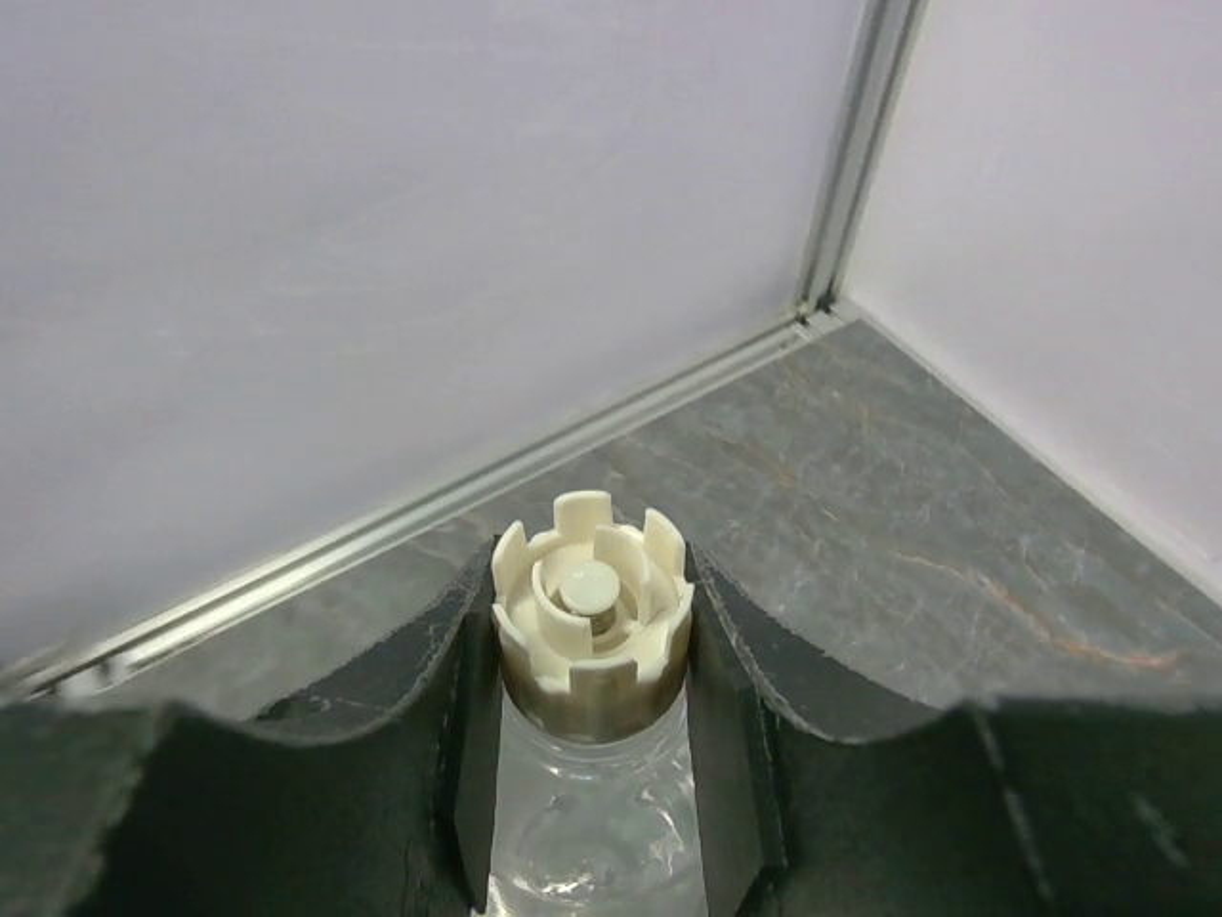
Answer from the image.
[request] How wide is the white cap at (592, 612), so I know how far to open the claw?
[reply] 3.0cm
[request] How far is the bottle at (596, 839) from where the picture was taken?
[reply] 40.5cm
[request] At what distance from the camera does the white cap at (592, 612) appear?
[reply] 11.1cm
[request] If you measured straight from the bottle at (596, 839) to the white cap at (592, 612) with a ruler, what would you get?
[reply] 34.7cm
